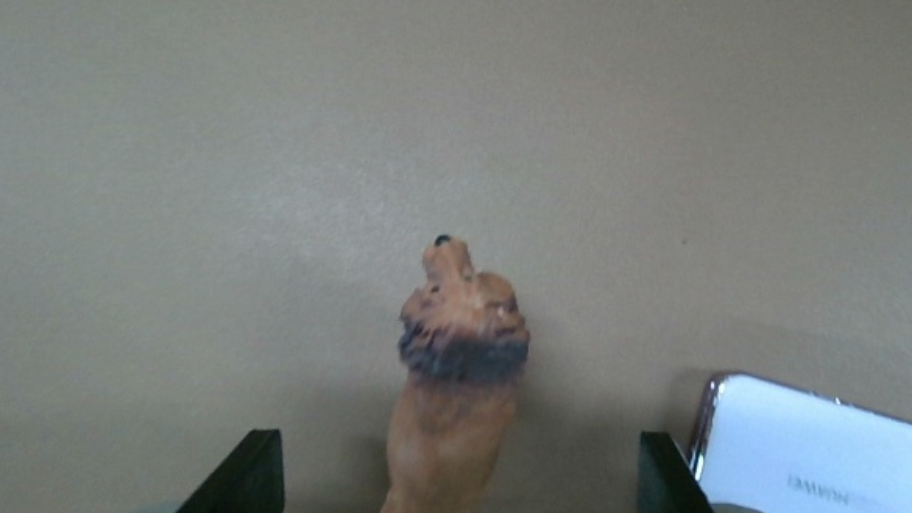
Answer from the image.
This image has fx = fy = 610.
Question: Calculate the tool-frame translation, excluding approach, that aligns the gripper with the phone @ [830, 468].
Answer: Move 11.8 cm to the right and 2.3 cm down.

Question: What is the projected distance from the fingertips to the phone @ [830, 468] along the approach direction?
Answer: 3.1 cm ahead.

